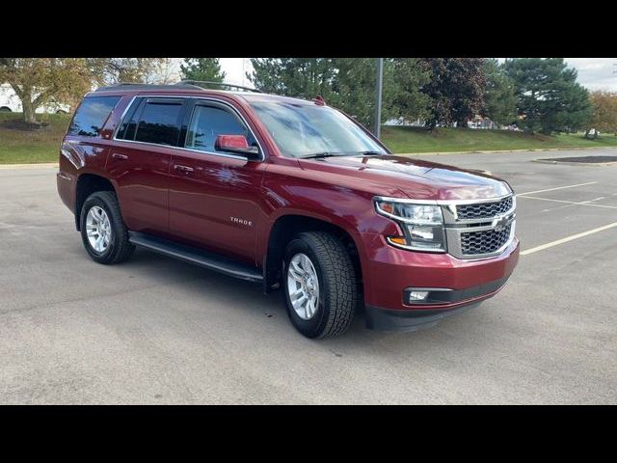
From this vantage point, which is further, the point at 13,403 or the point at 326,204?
the point at 326,204

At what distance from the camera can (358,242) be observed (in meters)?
4.16

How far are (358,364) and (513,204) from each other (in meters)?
1.93

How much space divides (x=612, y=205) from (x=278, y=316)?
11.0 metres

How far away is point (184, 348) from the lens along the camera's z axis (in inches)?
171

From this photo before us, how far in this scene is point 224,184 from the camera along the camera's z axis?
5176 mm

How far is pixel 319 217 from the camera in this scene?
14.5ft

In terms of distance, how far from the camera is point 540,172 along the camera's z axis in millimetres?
22922

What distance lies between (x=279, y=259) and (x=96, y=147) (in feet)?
10.1

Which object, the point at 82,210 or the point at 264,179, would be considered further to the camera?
the point at 82,210

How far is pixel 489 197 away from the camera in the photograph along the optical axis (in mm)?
4355

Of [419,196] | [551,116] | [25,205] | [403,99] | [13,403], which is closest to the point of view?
[13,403]

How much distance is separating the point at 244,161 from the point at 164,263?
239cm

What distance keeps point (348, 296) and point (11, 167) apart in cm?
1932

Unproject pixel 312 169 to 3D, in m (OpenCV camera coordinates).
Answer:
(0.04, -0.51, 4.64)

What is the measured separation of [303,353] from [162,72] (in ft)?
101

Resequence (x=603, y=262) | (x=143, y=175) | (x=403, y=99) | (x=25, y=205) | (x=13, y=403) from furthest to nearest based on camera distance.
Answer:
(x=403, y=99)
(x=25, y=205)
(x=603, y=262)
(x=143, y=175)
(x=13, y=403)

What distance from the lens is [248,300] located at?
5598mm

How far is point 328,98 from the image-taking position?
3519 cm

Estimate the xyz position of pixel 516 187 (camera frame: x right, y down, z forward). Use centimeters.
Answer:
(612, -129, 1667)

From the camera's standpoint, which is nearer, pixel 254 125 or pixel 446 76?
pixel 254 125

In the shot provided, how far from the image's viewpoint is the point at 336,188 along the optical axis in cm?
432

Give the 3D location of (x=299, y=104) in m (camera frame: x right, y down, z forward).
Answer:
(-0.10, -1.32, 5.89)
